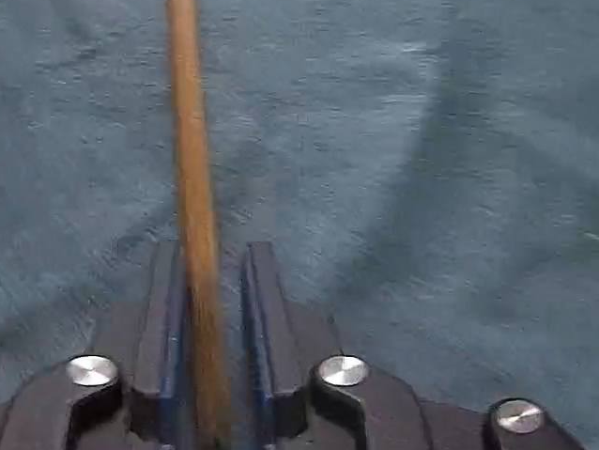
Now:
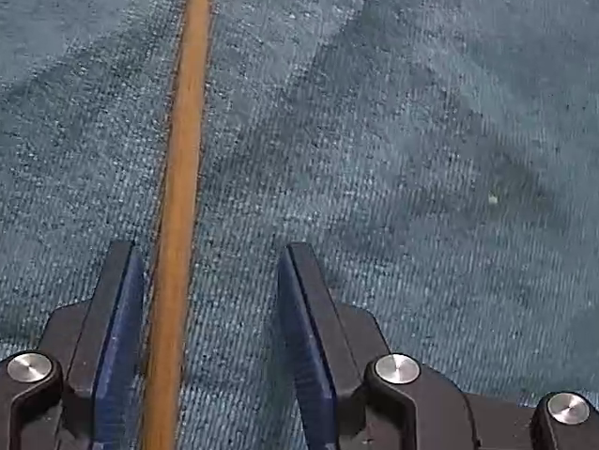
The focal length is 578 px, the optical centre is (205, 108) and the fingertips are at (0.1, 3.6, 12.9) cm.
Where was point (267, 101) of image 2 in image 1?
[376, 196]
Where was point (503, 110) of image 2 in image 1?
[583, 153]
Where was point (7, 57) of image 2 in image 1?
[106, 209]
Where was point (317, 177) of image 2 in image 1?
[439, 258]
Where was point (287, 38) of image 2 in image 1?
[379, 133]
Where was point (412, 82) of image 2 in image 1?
[501, 149]
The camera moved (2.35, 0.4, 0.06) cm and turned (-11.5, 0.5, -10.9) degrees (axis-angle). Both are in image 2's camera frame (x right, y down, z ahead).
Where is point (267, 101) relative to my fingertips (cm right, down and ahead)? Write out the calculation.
Match in image 1: (376, 196)
Lens distortion: small
Without the rotation = (376, 196) rotated by (11.5, -0.5, 10.9) degrees = (359, 110)
Disparity in x = 359 − 267 = 92 px
Pixels from centre = 359 − 205 = 154 px
Depth = (focal length × move right − pixels from centre × move ahead) / disparity = (578 × 2.35 − 154 × 0.06) / 92 = (1358.3 − 9.24) / 92 = 1349.06 / 92 = 14.7 cm
Right of the camera = (x − centre x) × depth / focal length = (267 − 205) × 14.7 / 578 = 1.6 cm
Down from the camera = (y − centre y) × depth / focal length = (101 − 108) × 14.7 / 578 = -0.2 cm
From the fingertips = (right, down, depth) − fingertips = (1.6, -0.2, 14.7) − (0.1, 3.6, 12.9) = (1.5, -3.8, 1.8) cm
Between the fingers? no
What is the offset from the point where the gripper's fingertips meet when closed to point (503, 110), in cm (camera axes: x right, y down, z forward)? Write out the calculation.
Match in image 1: (583, 153)
Lens distortion: too large to triangulate
Estimated depth ≈ 13.6 cm
Right of the camera ≈ 7.7 cm
Down from the camera ≈ 0.0 cm
From the fingertips = (right, down, depth) − fingertips = (7.7, 0.0, 13.6) − (0.1, 3.6, 12.9) = (7.6, -3.6, 0.7) cm
Between the fingers? no
